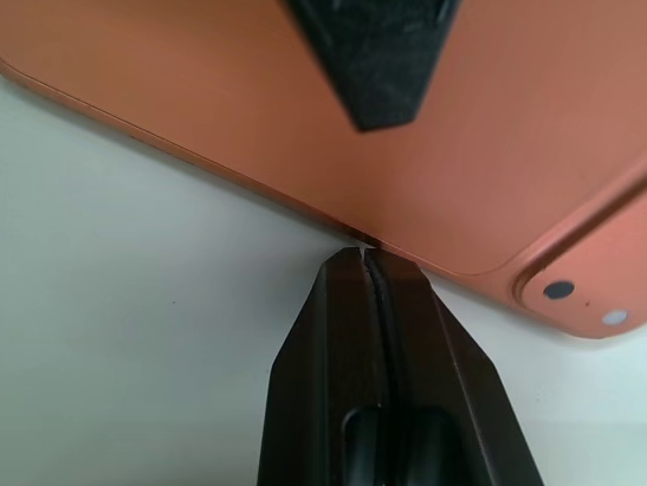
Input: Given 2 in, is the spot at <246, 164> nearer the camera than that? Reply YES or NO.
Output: NO.
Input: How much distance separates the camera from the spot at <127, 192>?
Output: About 90 mm from the camera.
